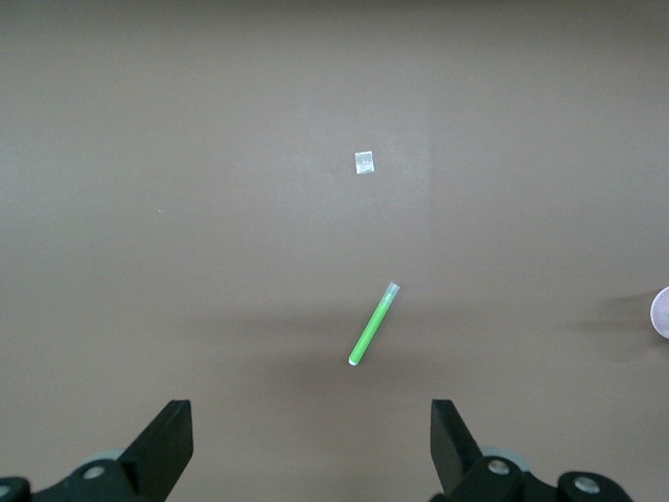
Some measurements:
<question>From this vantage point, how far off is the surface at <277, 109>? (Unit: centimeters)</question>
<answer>about 56.2 centimeters</answer>
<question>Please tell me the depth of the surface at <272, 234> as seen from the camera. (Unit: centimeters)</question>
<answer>about 57.6 centimeters</answer>
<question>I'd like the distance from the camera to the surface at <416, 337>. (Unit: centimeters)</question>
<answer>about 57.9 centimeters</answer>
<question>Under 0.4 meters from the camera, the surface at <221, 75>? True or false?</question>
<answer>false</answer>
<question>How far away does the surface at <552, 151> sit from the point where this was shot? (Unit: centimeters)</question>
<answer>about 55.2 centimeters</answer>
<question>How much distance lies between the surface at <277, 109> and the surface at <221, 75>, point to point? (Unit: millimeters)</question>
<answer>about 92 millimeters</answer>
